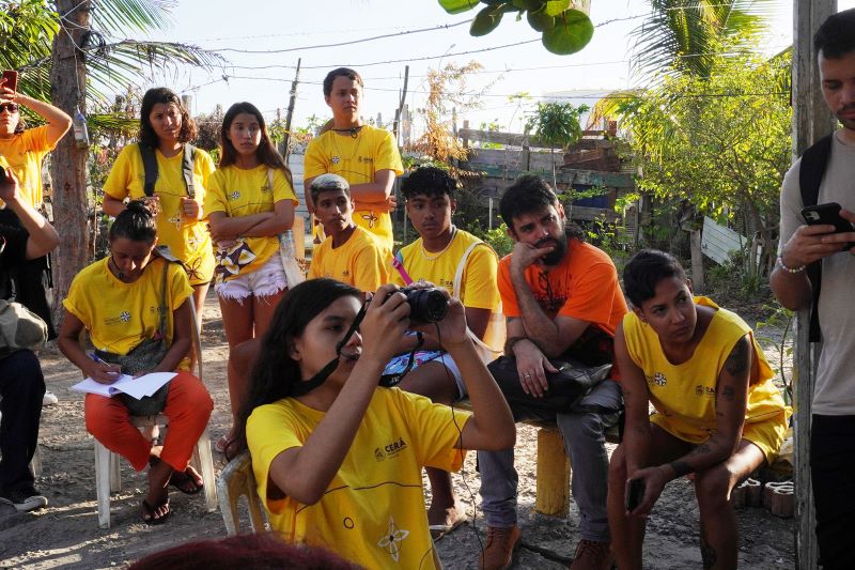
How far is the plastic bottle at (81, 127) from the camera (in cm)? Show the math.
Endpoints: (78, 108), (83, 147)
True size ≈ 33.6 cm
Apparent size = √((83 − 78)² + (147 − 108)²) = 39 px
Focal length ≈ 900 px
Depth = focal length × true size ÷ apparent size = 900 × 33.6 ÷ 39 = 775.4 cm
